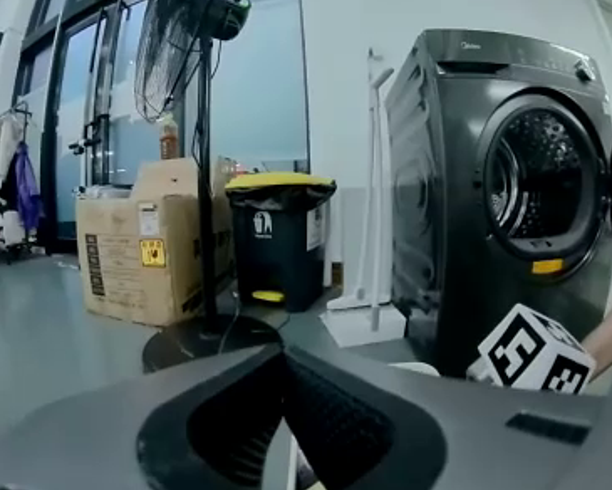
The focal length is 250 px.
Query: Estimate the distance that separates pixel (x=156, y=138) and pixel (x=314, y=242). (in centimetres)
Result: They're about 153.3 cm apart.
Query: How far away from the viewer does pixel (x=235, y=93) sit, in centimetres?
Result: 153.5 cm from the camera.
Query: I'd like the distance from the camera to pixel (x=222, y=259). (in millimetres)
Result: Depth: 1228 mm.
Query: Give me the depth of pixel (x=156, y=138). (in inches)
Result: Pixel (x=156, y=138) sits about 64.1 in away.
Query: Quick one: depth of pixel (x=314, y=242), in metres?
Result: Around 1.065 m.
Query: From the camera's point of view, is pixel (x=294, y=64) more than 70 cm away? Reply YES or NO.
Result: YES
